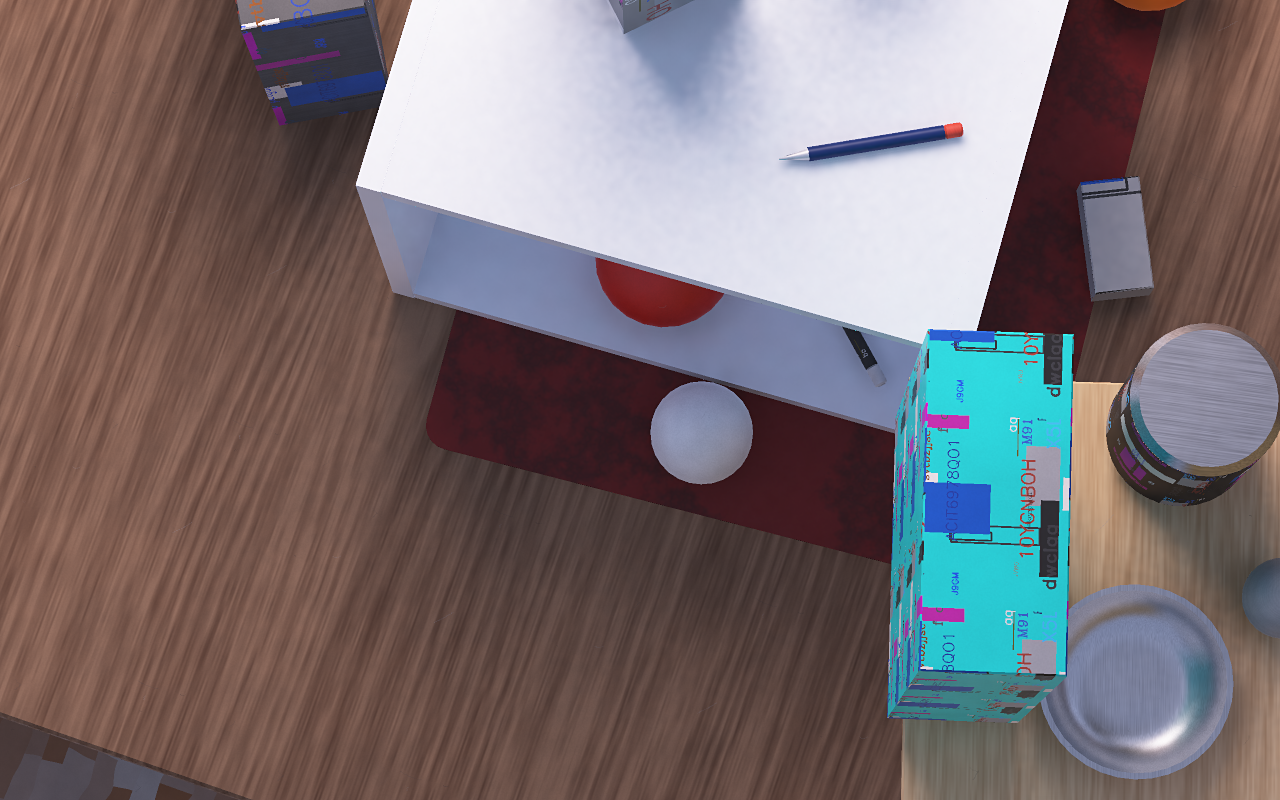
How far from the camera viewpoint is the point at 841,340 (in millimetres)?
2246

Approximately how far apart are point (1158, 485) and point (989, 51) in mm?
245

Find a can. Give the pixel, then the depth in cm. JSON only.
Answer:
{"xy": [1194, 414], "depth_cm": 186.3}

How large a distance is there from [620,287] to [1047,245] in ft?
0.848

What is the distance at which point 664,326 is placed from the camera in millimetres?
2214

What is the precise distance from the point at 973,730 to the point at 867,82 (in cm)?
33.2

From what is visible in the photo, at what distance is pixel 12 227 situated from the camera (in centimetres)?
227.4

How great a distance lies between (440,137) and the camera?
6.535 feet

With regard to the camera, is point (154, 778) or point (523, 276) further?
point (154, 778)

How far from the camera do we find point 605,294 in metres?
2.251

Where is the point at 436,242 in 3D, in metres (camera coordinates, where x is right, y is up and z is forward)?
(-0.117, 0.090, 2.257)

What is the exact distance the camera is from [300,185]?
2277 millimetres

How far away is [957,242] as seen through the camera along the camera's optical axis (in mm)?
1981

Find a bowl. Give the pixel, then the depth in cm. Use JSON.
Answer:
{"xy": [1140, 683], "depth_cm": 194.8}

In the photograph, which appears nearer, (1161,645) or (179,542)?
(1161,645)

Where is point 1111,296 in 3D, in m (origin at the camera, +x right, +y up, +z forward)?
(0.270, 0.059, 2.253)

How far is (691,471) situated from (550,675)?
0.143 meters

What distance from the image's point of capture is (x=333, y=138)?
228.2 cm

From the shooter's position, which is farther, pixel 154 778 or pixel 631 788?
pixel 154 778
